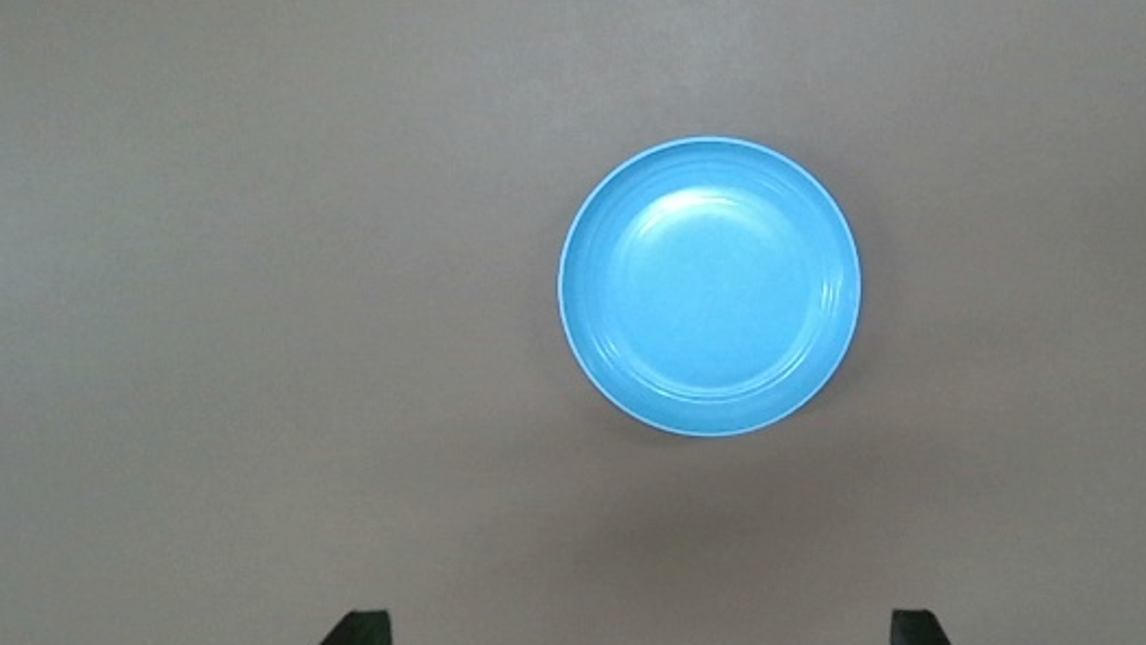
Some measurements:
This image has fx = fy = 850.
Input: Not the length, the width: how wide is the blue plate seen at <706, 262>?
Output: around 7.7 inches
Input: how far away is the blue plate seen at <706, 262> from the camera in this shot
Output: around 22.3 inches
